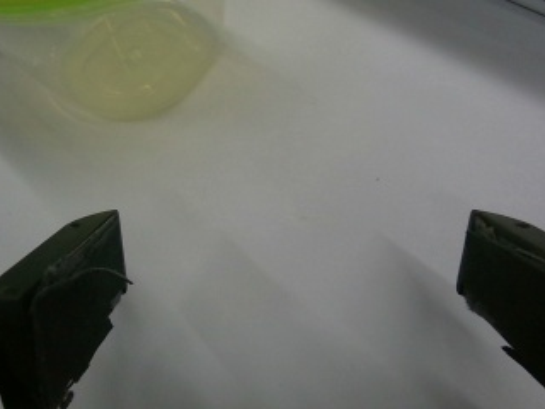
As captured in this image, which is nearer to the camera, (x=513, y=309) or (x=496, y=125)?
(x=513, y=309)

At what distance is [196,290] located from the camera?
0.117 meters

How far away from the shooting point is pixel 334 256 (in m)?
0.120

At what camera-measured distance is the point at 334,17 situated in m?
0.168

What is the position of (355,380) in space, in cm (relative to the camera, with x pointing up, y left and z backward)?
(-4.9, -2.3, -10.4)

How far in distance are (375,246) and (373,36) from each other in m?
0.096

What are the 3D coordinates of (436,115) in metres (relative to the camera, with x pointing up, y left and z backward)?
(0.034, -0.062, -0.142)

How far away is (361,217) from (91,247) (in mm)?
85

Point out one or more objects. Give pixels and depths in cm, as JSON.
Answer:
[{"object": "container", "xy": [128, 58], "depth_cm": 16.2}]

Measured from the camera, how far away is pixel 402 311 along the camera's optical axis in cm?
11.2

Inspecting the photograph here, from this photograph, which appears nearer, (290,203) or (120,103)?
(290,203)

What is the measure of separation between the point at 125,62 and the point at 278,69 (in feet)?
0.225

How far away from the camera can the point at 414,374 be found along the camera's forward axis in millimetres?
104

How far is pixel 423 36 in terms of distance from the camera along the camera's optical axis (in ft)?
0.525

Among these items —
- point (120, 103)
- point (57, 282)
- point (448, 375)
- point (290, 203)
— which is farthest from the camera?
point (120, 103)

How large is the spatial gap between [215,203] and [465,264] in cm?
7.9

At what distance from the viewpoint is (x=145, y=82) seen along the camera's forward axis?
15.6 centimetres

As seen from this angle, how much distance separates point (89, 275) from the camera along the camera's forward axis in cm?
7.1
